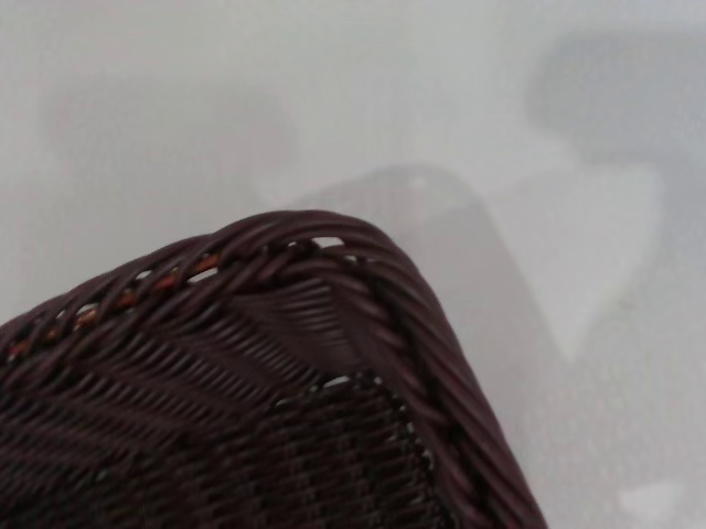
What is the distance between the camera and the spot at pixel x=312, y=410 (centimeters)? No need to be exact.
25 centimeters.

